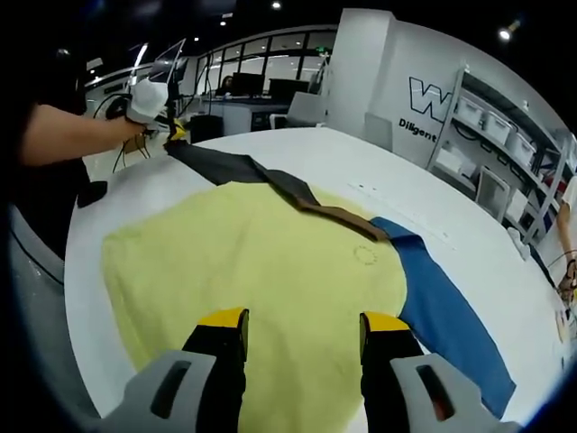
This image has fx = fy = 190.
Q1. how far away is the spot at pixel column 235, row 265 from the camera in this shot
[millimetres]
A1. 195mm.

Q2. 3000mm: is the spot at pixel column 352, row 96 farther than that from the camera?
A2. Nope.

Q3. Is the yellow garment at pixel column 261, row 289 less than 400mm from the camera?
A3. Yep.

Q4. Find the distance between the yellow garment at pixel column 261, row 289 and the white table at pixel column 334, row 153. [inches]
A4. 20.3in.

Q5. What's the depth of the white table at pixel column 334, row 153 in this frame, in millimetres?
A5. 576mm.

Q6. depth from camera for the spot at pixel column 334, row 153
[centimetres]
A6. 57.6cm.

